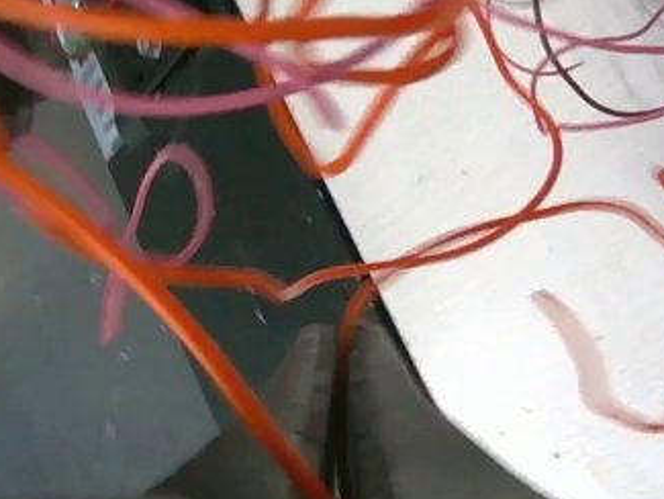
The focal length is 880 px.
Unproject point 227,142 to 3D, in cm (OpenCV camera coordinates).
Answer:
(-4.9, -5.1, 42.3)

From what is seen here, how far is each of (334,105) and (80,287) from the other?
22.8 centimetres

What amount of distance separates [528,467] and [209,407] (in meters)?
0.186

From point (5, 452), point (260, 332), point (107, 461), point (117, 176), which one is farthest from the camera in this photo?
point (5, 452)

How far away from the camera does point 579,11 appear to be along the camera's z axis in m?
0.295

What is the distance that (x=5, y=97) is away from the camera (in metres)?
0.090

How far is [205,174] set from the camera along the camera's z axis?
436 millimetres

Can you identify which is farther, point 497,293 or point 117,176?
point 117,176

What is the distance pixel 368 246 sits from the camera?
37.1 cm

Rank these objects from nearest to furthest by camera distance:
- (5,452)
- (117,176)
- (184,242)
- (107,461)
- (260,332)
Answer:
(260,332), (184,242), (117,176), (107,461), (5,452)

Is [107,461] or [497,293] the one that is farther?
[107,461]

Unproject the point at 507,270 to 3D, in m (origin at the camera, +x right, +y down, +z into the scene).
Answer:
(0.065, 0.008, 0.327)

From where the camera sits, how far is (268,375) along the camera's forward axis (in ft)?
1.387

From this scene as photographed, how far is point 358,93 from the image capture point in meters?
0.366

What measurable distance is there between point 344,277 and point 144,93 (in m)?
0.155

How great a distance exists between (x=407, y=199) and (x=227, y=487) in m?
0.279

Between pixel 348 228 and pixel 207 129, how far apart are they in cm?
10.0

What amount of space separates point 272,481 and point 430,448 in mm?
17

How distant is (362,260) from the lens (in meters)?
0.376

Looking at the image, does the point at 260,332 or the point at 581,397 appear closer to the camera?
the point at 581,397

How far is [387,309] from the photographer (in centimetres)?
36.9

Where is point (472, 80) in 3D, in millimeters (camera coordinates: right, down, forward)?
(53, -63, 326)

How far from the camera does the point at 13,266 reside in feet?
1.900
